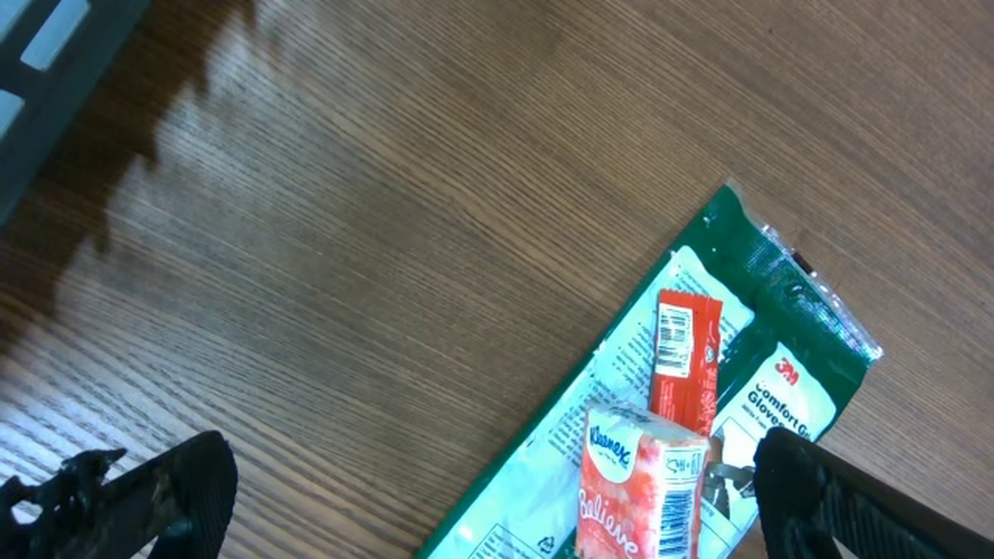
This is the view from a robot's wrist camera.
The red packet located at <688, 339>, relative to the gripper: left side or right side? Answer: right
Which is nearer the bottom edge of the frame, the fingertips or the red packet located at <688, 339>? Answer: the fingertips
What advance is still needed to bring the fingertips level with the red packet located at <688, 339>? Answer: approx. 12.7 centimetres
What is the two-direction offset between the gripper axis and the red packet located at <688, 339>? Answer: 8.9 centimetres to the right and 5.5 centimetres down
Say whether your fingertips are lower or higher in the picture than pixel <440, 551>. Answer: higher
